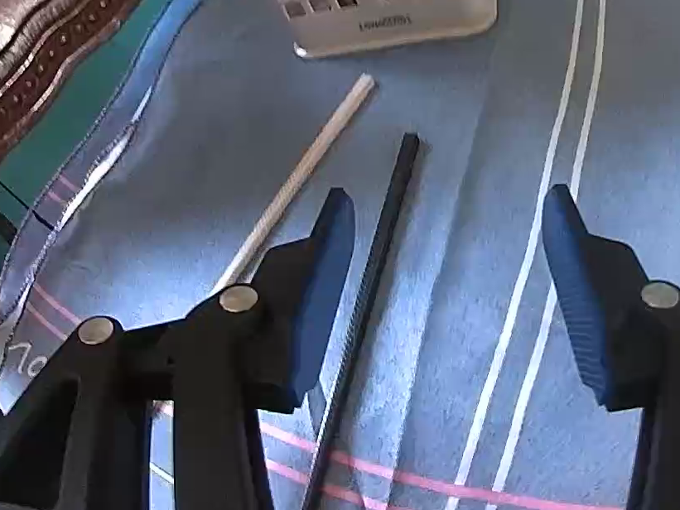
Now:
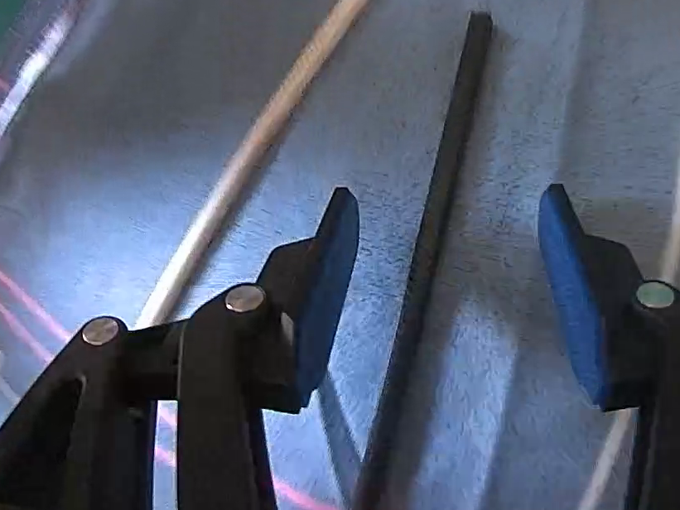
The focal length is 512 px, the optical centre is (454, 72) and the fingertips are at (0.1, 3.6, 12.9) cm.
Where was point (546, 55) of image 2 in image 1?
[451, 156]
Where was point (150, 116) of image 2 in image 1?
[190, 205]
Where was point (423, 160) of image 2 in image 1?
[371, 226]
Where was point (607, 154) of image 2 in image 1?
[486, 216]
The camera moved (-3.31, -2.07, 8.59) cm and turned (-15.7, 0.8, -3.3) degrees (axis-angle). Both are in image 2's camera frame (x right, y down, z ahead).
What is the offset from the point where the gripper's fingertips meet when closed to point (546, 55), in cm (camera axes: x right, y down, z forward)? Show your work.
Same point in image 1: (451, 156)
Lens distortion: small
Without the rotation = (451, 156) rotated by (15.7, -0.8, 3.3) degrees = (443, 14)
Disparity in x = 443 - 546 = -103 px
Pixels from centre = 443 - 454 = -11 px
Depth = (focal length * move right - pixels from centre * move ahead) / disparity = (512 * (-3.31) - (-11) * 8.59) / (-103) = (-1694.72 - (-94.49)) / (-103) = -1600.23 / (-103) = 15.5 cm
Right of the camera = (x - centre x) * depth / focal length = (546 - 454) * 15.5 / 512 = 2.8 cm
Down from the camera = (y - centre y) * depth / focal length = (55 - 72) * 15.5 / 512 = -0.5 cm
Offset = (right, down, depth) - fingertips = (2.8, -0.5, 15.5) - (0.1, 3.6, 12.9) = (2.7, -4.1, 2.6) cm
Is that point where the fingertips would close? no
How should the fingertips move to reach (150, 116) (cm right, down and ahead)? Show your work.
Same point in image 1: (190, 205)
Lens distortion: too large to triangulate
Estimated depth ≈ 16.7 cm
Right of the camera ≈ -11.4 cm
Down from the camera ≈ 1.6 cm
Offset = (right, down, depth) - fingertips = (-11.4, 1.6, 16.7) - (0.1, 3.6, 12.9) = (-11.5, -2.0, 3.8) cm
Is that point where the fingertips would close? no
